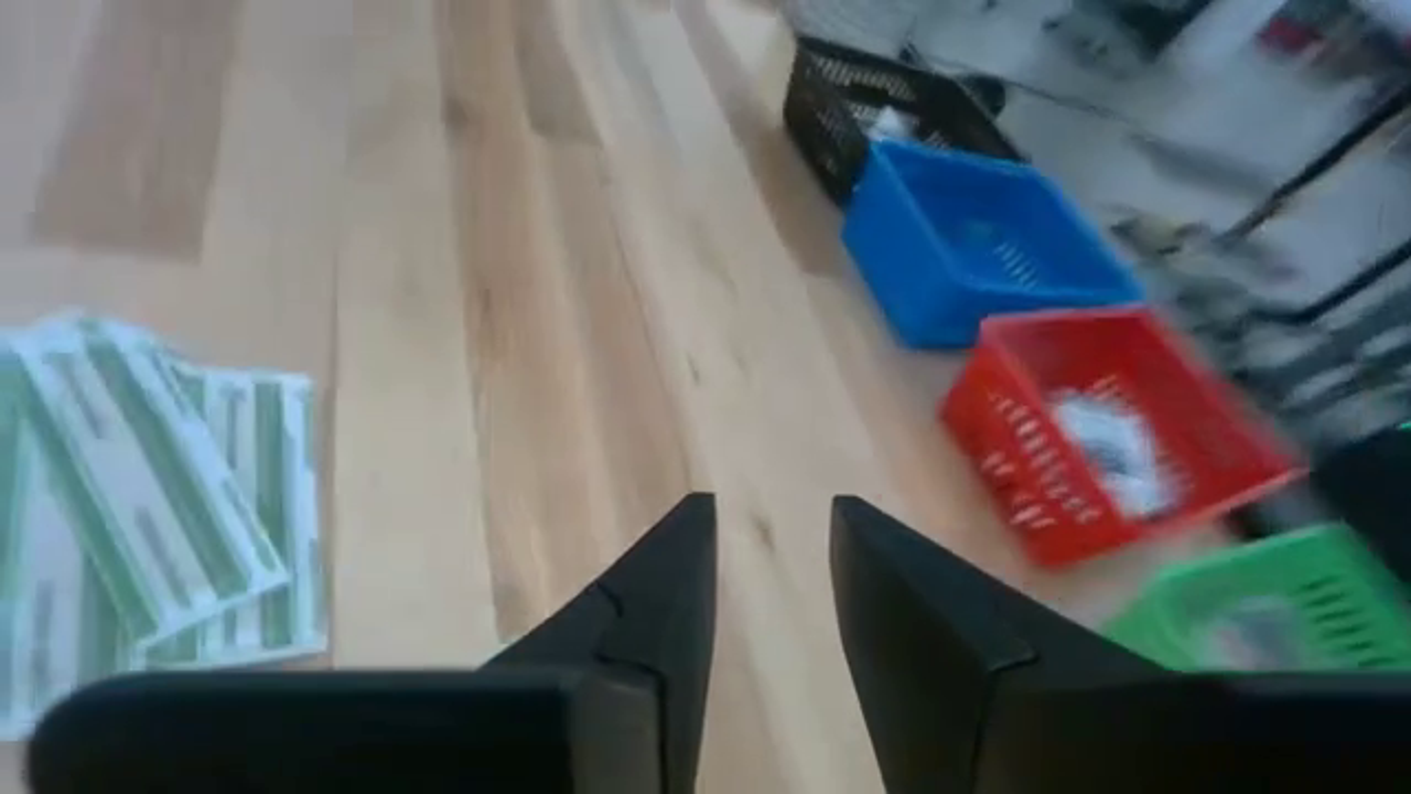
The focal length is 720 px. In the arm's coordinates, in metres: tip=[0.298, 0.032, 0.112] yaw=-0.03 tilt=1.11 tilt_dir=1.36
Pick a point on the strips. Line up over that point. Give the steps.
Strips: pixel (155, 519)
Where the gripper would land: (580, 749)
Error right in the picture ~ -0.124 m
Error up in the picture ~ 0.042 m
Picture right, in the arm's axes = (cos(yaw), sin(yaw)) = (cos(-0.03), sin(-0.03)) = (1.000, -0.030)
Picture up, in the arm's axes = (-sin(yaw), cos(yaw)) = (0.030, 1.000)
Move = error right * picture right + error up * picture up = -0.124 * (1.000, -0.030) + 0.042 * (0.030, 1.000) = (-0.123, 0.046) m
New position = tip + move = (0.298, 0.032) + (-0.123, 0.046) = (0.175, 0.078) m
Length of the move = sqrt((-0.123)**2 + 0.046**2) = 0.131 m
Lined up already (within 0.02 m)? 0.131 >= 0.02, so no
